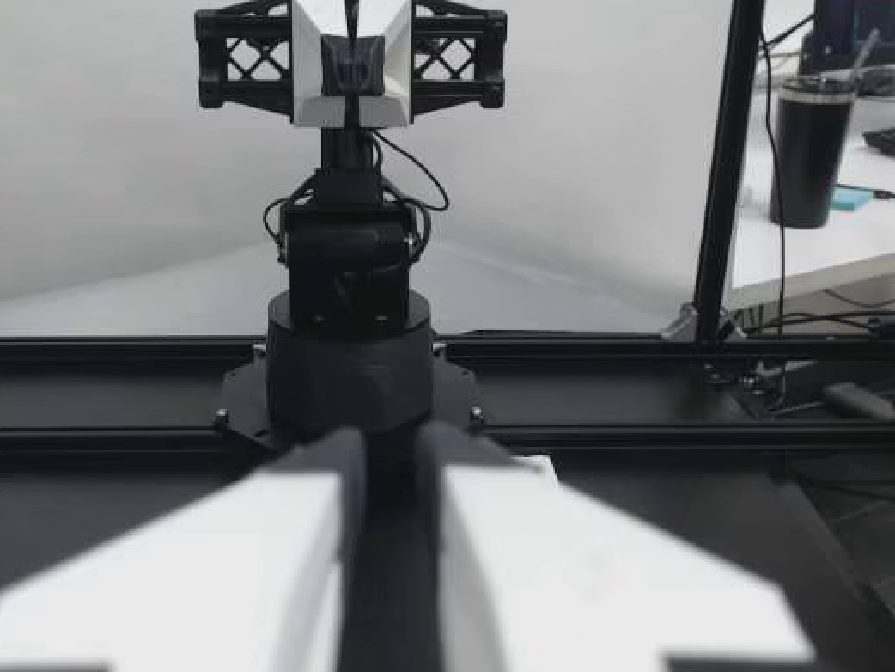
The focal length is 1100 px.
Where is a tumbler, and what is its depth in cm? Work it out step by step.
Location: (815, 145)
Opposite edges: (799, 229), (820, 74)
Size in the image = √((820 − 799)² + (229 − 74)²) = 156 px
Real size ≈ 16.6 cm
Depth = focal length × real size ÷ size in the image = 1100 × 16.6 ÷ 156 = 117.1 cm
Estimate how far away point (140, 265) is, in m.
0.992
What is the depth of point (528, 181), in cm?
95.2
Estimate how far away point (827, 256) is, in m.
1.143
